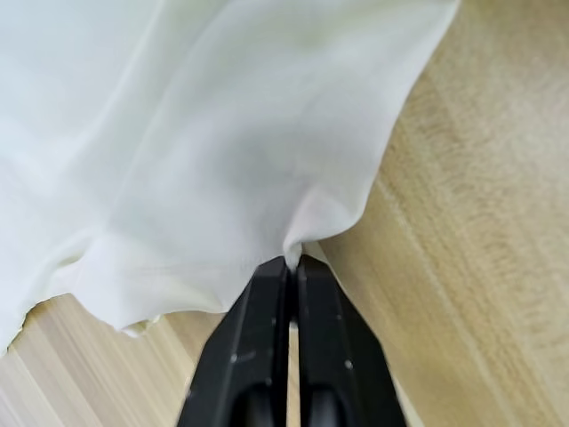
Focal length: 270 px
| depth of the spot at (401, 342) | 92 mm. |
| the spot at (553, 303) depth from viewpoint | 70 mm. |
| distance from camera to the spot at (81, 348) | 185 mm. |
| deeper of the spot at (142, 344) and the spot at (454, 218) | The spot at (142, 344). |
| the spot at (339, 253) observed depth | 88 mm. |
